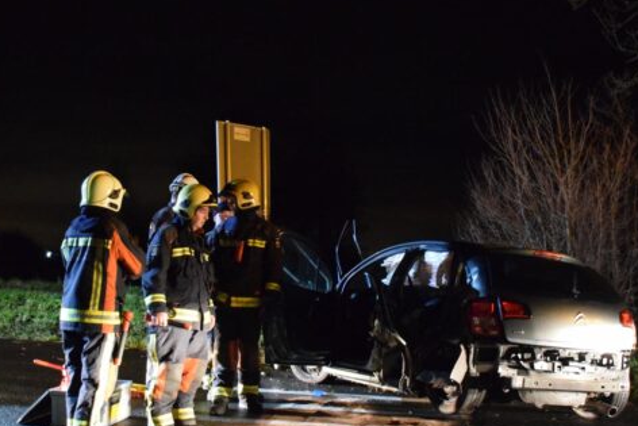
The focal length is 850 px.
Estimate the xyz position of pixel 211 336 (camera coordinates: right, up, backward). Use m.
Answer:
(-0.92, -1.05, -7.19)

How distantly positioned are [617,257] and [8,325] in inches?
371

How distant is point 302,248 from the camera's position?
8.49 metres

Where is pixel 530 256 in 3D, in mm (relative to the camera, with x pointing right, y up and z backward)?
(1807, -371, -7187)

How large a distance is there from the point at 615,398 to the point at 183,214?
3964 millimetres

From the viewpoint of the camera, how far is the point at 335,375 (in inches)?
322

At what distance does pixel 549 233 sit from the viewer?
42.9 ft

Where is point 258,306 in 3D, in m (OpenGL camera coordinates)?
(-0.53, -0.83, -7.46)

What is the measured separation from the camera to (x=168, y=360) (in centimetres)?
634

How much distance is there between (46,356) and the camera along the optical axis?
1077 cm

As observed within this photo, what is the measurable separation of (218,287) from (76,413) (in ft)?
7.01

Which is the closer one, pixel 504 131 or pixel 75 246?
pixel 75 246

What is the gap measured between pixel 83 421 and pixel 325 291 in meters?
3.28

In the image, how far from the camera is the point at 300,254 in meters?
8.53

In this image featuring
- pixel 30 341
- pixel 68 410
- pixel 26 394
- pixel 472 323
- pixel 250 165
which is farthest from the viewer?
pixel 30 341

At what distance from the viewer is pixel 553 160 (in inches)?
508

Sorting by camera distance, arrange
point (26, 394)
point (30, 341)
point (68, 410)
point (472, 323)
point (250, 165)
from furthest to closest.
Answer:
point (30, 341) > point (250, 165) > point (26, 394) > point (472, 323) > point (68, 410)

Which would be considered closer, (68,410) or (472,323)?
(68,410)

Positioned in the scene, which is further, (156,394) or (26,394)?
(26,394)

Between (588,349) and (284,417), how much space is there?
2.61 meters

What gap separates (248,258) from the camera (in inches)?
289

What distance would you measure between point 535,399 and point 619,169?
6.92 meters

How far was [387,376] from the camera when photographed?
24.1ft
